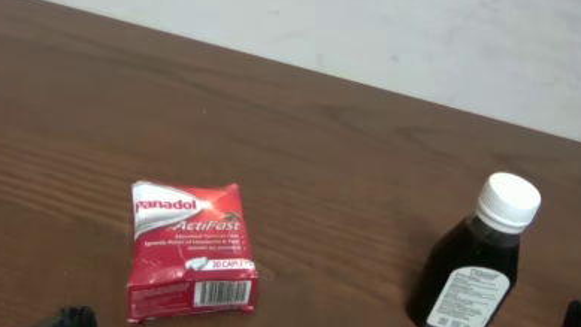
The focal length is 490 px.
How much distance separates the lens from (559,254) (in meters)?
0.396

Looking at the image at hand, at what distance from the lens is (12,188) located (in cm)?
34.8

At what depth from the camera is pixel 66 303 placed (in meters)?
0.280

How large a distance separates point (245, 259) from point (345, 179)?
170 mm

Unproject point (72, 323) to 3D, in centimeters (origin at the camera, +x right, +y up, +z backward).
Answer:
(-3.9, -2.8, -8.9)

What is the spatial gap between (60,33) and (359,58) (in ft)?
1.156

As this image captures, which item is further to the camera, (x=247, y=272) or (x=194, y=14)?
(x=194, y=14)

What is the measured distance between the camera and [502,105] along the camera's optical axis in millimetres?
586

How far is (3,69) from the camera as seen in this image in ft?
1.584

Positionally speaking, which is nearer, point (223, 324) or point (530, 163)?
point (223, 324)

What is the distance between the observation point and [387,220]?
39.4 centimetres

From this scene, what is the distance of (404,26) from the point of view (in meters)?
0.561

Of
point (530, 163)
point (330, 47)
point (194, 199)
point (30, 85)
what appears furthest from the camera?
point (330, 47)

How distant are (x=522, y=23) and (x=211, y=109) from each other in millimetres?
359

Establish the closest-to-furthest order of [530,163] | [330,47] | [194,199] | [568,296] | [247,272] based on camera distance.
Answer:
[247,272] → [194,199] → [568,296] → [530,163] → [330,47]

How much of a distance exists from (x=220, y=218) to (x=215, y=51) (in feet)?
1.157

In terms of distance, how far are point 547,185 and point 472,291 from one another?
266mm

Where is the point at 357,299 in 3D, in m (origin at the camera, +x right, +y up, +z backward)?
(0.045, -0.090, -0.320)

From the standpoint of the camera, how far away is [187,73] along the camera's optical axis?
544 millimetres

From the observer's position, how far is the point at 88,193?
1.177 ft

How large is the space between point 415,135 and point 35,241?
1.223 feet

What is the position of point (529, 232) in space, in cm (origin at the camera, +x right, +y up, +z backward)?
(21.0, -6.0, -41.4)

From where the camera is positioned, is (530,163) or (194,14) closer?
(530,163)
